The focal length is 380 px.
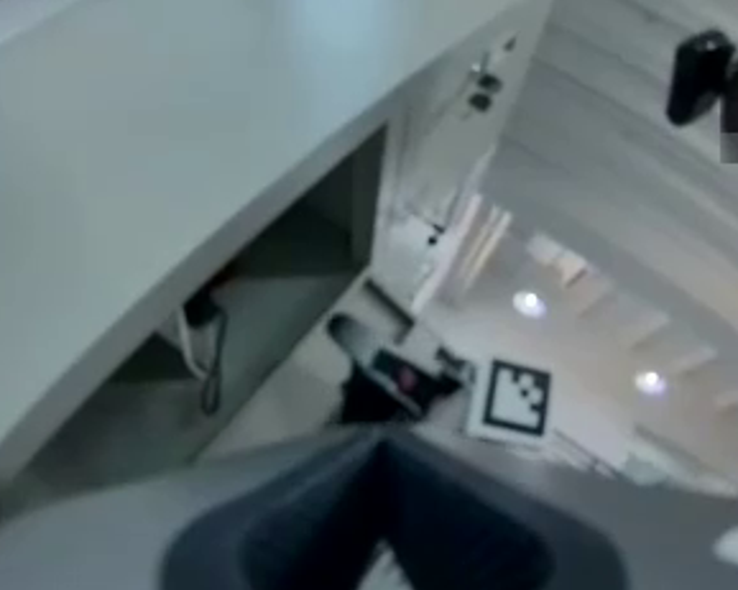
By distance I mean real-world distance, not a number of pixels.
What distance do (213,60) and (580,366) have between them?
15.646 feet

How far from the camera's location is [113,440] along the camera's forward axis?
399mm

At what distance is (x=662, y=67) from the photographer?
1.135 m

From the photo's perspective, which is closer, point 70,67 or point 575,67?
point 70,67

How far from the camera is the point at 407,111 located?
29.3 cm

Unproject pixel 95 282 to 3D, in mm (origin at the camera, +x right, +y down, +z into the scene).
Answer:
(-137, -3, 171)

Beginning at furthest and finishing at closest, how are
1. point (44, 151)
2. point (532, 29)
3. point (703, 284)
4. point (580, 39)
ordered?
1. point (703, 284)
2. point (580, 39)
3. point (532, 29)
4. point (44, 151)

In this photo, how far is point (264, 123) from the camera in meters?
0.223

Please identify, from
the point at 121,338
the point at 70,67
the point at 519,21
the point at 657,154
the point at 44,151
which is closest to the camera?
the point at 121,338

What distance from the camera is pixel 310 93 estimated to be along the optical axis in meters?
0.239

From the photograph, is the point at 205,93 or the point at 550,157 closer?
the point at 205,93

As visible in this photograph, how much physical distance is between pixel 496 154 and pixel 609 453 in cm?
393.1

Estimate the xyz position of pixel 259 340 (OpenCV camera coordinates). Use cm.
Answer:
(-13.3, 5.7, 46.2)

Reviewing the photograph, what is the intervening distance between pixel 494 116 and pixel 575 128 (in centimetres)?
140.4

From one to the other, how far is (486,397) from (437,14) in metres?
0.344

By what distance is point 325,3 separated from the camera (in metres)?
0.303

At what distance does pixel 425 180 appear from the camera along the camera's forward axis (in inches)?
18.06

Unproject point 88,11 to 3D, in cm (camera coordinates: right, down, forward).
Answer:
(-31.3, -29.8, 29.6)

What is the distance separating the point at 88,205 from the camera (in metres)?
0.190

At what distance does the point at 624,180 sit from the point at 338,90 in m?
1.975

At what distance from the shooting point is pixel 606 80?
133.7 centimetres

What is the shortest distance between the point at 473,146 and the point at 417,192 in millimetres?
185

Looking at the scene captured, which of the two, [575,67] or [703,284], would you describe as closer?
[575,67]
